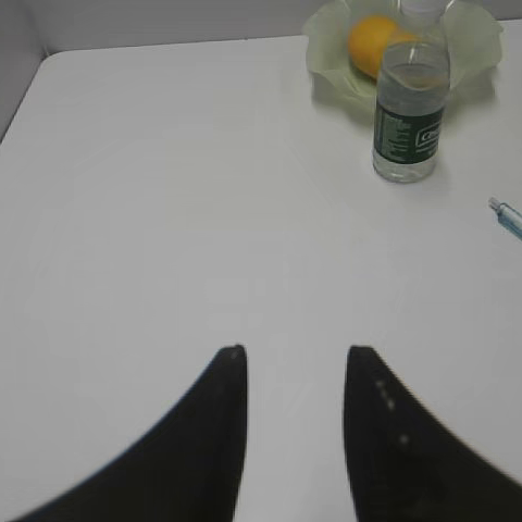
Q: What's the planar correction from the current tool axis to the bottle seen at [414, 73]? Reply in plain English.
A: In the tool frame, pointing the fingers straight at the bottle seen at [414, 73] calls for a shift of 9.9cm right and 4.5cm up.
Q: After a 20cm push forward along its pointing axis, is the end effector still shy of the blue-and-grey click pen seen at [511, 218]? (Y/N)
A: Y.
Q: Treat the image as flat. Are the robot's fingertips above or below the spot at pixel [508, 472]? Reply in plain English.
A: In the image, the robot's fingertips are above the spot at pixel [508, 472].
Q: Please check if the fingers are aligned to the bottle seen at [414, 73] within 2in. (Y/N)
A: N.
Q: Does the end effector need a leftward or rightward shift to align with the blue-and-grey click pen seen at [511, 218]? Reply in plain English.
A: The lateral correction needed for the blue-and-grey click pen seen at [511, 218] is to the right.
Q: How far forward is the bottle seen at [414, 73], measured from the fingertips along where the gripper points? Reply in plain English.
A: The gripper's remaining advance to be level with the bottle seen at [414, 73] is 34.2cm.
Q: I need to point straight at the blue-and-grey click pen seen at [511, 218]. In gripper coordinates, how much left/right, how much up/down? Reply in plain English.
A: Aligning the claw with the blue-and-grey click pen seen at [511, 218] in gripper coordinates takes 18.8cm right and 7.1cm down.
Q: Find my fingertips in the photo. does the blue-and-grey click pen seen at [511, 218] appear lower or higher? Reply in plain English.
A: The blue-and-grey click pen seen at [511, 218] is higher in the photo.
